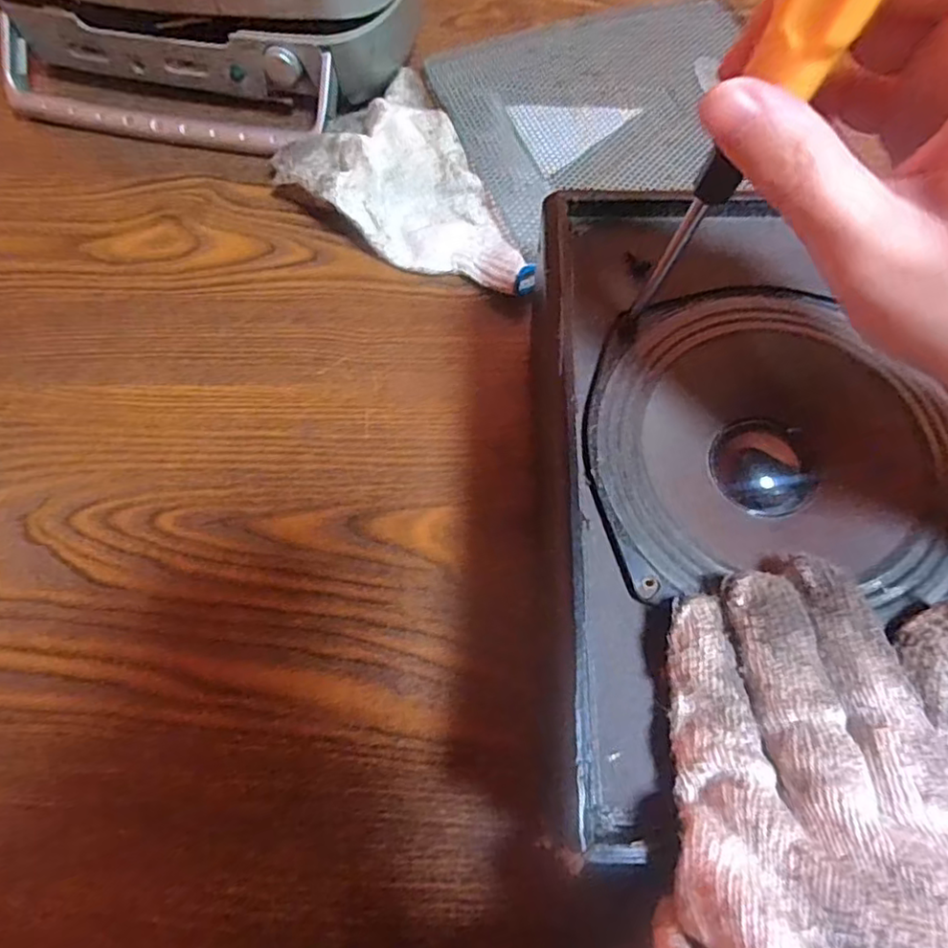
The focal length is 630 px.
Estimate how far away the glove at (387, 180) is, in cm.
36.0
